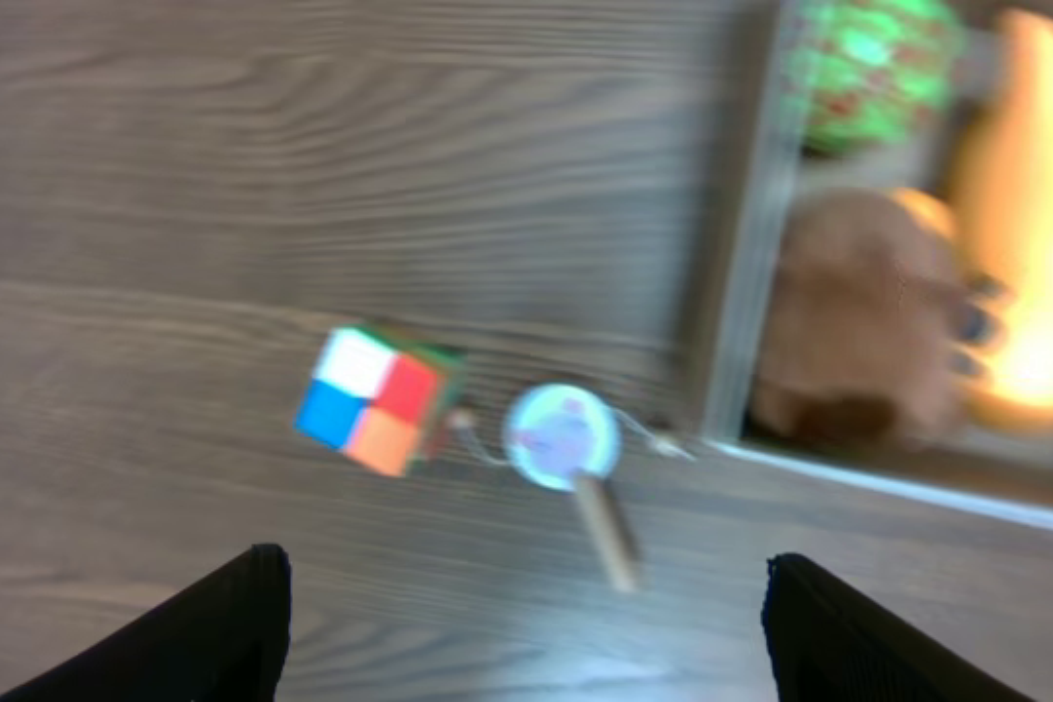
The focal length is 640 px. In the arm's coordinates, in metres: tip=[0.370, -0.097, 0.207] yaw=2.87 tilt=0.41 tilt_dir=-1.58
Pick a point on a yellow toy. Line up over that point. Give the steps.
Yellow toy: at (1052, 176)
Going straight down, the gripper lands at: (579, 396)
Offset right in the image ≈ 0.168 m
Offset up in the image ≈ 0.089 m
Image right, in the arm's axes = (cos(yaw), sin(yaw)) = (cos(2.87), sin(2.87)) = (-0.963, 0.268)
Image up, in the arm's axes = (-sin(yaw), cos(yaw)) = (-0.268, -0.963)
Move = offset right × image right + offset up × image up = 0.168 × (-0.963, 0.268) + 0.089 × (-0.268, -0.963) = (-0.186, -0.041) m
New position = tip + move = (0.370, -0.097) + (-0.186, -0.041) = (0.184, -0.138) m
Length of the move = √((-0.186)² + (-0.041)²) = 0.190 m
Lined up before moving (within 0.02 m)? 0.190 ≥ 0.02, so no
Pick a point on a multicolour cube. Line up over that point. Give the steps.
Multicolour cube: at (385, 387)
Going straight down, the gripper lands at: (579, 396)
Offset right in the image ≈ -0.080 m
Offset up in the image ≈ 0.008 m
Image right, in the arm's axes = (cos(yaw), sin(yaw)) = (cos(2.87), sin(2.87)) = (-0.963, 0.268)
Image up, in the arm's axes = (-sin(yaw), cos(yaw)) = (-0.268, -0.963)
Move = offset right × image right + offset up × image up = -0.080 × (-0.963, 0.268) + 0.008 × (-0.268, -0.963) = (0.075, -0.029) m
New position = tip + move = (0.370, -0.097) + (0.075, -0.029) = (0.445, -0.126) m
Length of the move = √(0.075² + (-0.029)²) = 0.080 m
Lined up before moving (within 0.02 m)? 0.080 ≥ 0.02, so no
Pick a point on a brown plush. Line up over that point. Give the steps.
Brown plush: at (857, 389)
Going straight down, the gripper lands at: (579, 396)
Offset right in the image ≈ 0.086 m
Offset up in the image ≈ 0.018 m
Image right, in the arm's axes = (cos(yaw), sin(yaw)) = (cos(2.87), sin(2.87)) = (-0.963, 0.268)
Image up, in the arm's axes = (-sin(yaw), cos(yaw)) = (-0.268, -0.963)
Move = offset right × image right + offset up × image up = 0.086 × (-0.963, 0.268) + 0.018 × (-0.268, -0.963) = (-0.088, 0.006) m
New position = tip + move = (0.370, -0.097) + (-0.088, 0.006) = (0.282, -0.091) m
Length of the move = √((-0.088)² + 0.006²) = 0.088 m
Lined up before moving (within 0.02 m)? 0.088 ≥ 0.02, so no
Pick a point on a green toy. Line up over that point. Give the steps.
Green toy: at (878, 47)
Going straight down, the gripper lands at: (579, 396)
Offset right in the image ≈ 0.105 m
Offset up in the image ≈ 0.133 m
Image right, in the arm's axes = (cos(yaw), sin(yaw)) = (cos(2.87), sin(2.87)) = (-0.963, 0.268)
Image up, in the arm's axes = (-sin(yaw), cos(yaw)) = (-0.268, -0.963)
Move = offset right × image right + offset up × image up = 0.105 × (-0.963, 0.268) + 0.133 × (-0.268, -0.963) = (-0.137, -0.100) m
New position = tip + move = (0.370, -0.097) + (-0.137, -0.100) = (0.233, -0.197) m
Length of the move = √((-0.137)² + (-0.100)²) = 0.170 m
Lined up before moving (within 0.02 m)? 0.170 ≥ 0.02, so no
